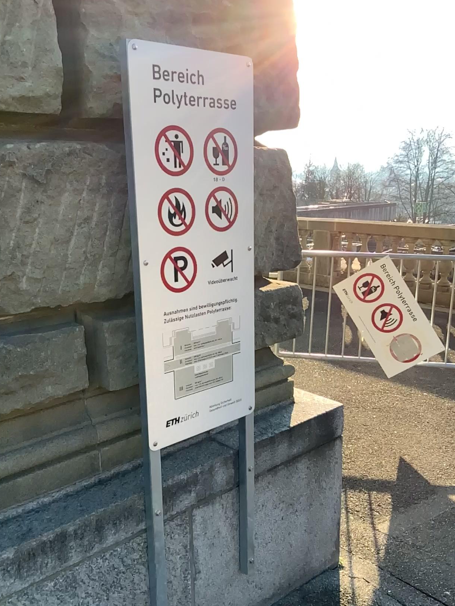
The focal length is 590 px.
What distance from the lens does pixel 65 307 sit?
165 cm

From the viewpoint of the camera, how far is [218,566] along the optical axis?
2017 millimetres

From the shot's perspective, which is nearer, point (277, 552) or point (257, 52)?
point (257, 52)

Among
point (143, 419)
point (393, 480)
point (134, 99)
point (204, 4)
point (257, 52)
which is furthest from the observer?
point (393, 480)

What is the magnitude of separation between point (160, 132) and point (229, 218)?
353mm

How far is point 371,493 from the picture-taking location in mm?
3131

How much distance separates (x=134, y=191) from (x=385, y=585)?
1.89m

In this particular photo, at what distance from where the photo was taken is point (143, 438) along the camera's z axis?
5.59ft

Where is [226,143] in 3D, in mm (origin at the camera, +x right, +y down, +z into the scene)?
(-2, -462, 1722)

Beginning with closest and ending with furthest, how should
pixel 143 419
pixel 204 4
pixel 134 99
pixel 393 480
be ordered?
pixel 134 99, pixel 143 419, pixel 204 4, pixel 393 480

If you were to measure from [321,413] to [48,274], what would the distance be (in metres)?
1.24

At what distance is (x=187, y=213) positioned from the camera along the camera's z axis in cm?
165

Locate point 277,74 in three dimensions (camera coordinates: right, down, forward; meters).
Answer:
(0.17, -0.79, 2.06)

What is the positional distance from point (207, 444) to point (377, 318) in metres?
2.74

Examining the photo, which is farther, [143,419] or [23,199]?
[143,419]

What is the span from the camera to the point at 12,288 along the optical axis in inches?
61.0

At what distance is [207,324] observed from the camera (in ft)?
5.81

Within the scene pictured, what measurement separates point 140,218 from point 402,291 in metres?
3.19

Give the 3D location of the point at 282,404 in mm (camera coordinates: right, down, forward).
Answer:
(215, 400, 2307)

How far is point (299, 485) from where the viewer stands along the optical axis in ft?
7.33

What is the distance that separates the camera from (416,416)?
4.30 meters

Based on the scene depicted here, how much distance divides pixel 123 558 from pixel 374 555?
1285 mm
